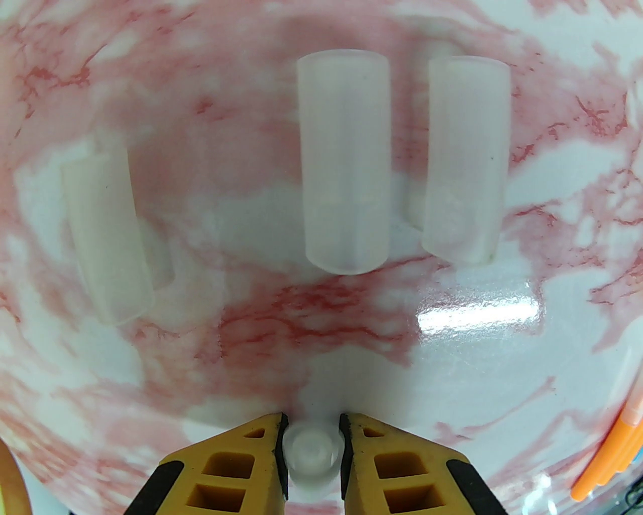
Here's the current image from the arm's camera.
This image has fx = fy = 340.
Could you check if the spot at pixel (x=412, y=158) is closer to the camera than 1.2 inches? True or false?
False.
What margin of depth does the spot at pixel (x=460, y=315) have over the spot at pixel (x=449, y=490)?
0.9 inches.
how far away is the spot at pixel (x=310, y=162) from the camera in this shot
2.4 inches.
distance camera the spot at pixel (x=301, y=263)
2.8 inches.
